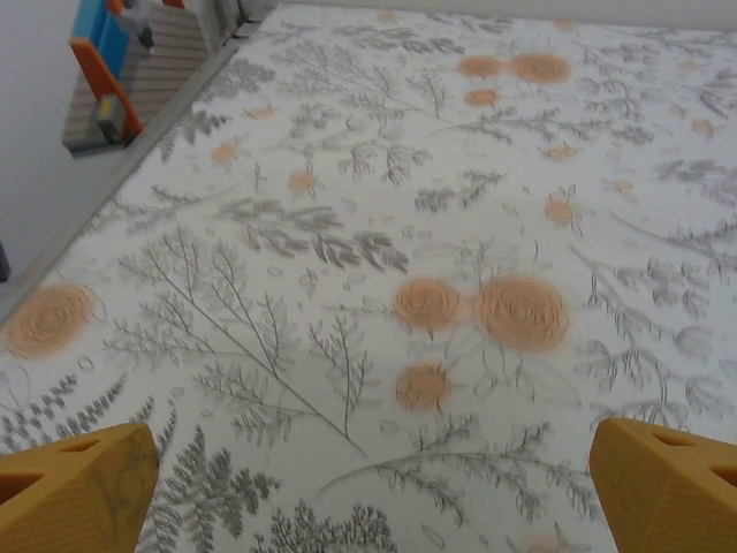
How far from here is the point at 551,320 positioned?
7.67 inches

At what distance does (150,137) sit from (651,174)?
1.003 feet

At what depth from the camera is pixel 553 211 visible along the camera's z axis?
0.23m

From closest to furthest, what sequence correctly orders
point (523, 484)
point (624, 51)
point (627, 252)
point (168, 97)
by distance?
point (523, 484), point (627, 252), point (624, 51), point (168, 97)

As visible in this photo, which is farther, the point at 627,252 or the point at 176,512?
the point at 627,252

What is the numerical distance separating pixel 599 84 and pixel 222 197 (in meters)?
0.25

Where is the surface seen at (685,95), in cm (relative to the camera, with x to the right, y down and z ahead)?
(20.4, -11.5, 28.3)

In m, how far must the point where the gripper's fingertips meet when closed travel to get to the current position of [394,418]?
0.08

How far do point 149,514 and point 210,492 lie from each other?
2.2 cm

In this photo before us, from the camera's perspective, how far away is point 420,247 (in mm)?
224

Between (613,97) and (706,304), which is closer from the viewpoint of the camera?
(706,304)

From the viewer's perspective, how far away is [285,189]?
0.26m

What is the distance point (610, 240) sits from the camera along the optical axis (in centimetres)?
21.9

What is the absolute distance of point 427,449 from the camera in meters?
0.17

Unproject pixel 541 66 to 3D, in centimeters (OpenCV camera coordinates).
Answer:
(12.4, -14.7, 31.4)

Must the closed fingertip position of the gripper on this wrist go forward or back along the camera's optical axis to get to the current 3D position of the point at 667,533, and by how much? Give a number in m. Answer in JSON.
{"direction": "back", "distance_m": 0.022}

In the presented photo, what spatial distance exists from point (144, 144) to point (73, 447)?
0.857 feet

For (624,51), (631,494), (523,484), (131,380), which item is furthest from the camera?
(624,51)

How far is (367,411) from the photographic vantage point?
0.579 feet

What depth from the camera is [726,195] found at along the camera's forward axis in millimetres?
231

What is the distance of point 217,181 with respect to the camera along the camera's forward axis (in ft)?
0.87

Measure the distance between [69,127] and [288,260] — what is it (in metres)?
0.21

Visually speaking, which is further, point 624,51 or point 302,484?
point 624,51

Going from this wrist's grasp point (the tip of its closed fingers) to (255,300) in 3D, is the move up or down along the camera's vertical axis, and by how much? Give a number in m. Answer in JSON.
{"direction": "up", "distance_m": 0.024}

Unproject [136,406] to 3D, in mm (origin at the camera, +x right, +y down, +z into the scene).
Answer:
(-93, 53, 184)

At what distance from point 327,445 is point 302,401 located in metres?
0.02

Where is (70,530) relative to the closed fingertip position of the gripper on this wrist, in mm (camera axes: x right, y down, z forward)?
(-47, 5, -24)
